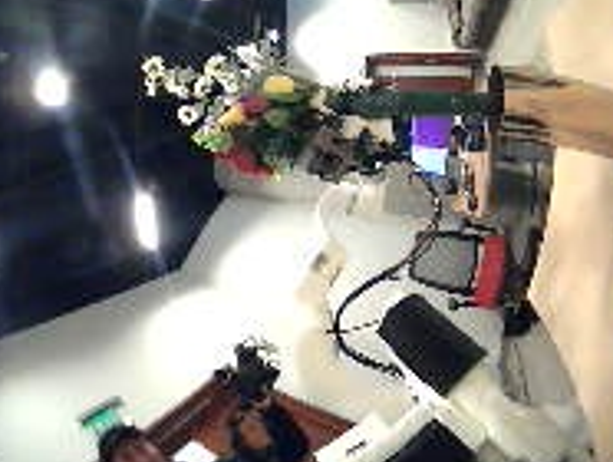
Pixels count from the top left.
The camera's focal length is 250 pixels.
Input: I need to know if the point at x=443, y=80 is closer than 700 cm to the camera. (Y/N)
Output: Y
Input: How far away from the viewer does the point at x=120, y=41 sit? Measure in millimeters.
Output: 1687 mm
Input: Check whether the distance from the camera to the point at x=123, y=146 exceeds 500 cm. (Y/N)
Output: N
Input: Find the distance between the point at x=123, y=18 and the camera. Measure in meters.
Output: 1.591 m
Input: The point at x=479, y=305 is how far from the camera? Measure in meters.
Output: 1.589 m
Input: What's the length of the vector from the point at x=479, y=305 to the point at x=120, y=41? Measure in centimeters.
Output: 400.2 cm
